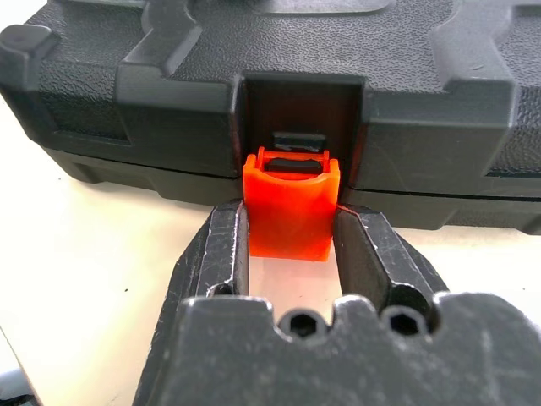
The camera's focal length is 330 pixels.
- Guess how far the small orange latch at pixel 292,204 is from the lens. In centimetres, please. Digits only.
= 10
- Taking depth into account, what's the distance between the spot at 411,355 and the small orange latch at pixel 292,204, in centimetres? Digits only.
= 6
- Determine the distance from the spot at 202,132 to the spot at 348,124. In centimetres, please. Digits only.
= 5
